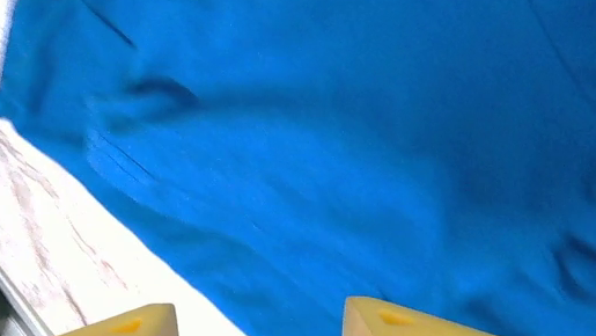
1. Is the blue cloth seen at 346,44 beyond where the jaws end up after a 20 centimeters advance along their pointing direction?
No.
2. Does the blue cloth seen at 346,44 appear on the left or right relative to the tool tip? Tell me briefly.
Right for the blue cloth seen at 346,44.
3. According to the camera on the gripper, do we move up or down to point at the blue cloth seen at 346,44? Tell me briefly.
Up, in the image.
